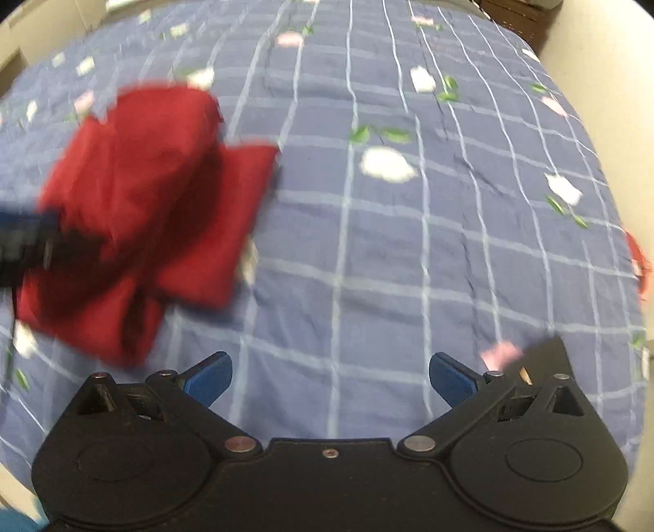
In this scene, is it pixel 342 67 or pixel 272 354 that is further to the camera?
pixel 342 67

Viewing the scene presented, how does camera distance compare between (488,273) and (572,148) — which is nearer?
(488,273)

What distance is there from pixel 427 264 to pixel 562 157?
0.267 metres

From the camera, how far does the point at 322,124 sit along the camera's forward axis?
0.283 metres

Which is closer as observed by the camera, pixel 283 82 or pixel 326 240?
pixel 326 240

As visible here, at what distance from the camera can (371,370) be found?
20.5cm

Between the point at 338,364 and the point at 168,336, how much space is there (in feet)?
0.431

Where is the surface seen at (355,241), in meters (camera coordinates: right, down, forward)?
(0.019, -0.032, 0.239)

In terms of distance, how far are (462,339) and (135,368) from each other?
10.04 inches

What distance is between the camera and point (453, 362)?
11.1cm

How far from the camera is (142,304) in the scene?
19.9 centimetres

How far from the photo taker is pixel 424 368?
0.676 feet

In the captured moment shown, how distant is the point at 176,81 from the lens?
1.061ft

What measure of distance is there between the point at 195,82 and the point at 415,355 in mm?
419

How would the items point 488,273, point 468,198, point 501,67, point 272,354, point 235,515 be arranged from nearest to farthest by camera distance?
point 235,515, point 272,354, point 488,273, point 468,198, point 501,67

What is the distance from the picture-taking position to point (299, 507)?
0.040 metres

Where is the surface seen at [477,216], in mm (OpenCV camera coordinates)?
(132, -60, 251)

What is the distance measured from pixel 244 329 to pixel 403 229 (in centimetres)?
14.7

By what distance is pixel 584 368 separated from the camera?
0.653 ft

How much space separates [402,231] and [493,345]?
11.7cm

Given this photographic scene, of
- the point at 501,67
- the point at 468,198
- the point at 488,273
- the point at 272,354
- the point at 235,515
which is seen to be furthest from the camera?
the point at 501,67

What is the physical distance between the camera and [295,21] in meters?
0.370

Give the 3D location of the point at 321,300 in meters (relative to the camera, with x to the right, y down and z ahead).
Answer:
(-0.007, 0.013, 0.222)
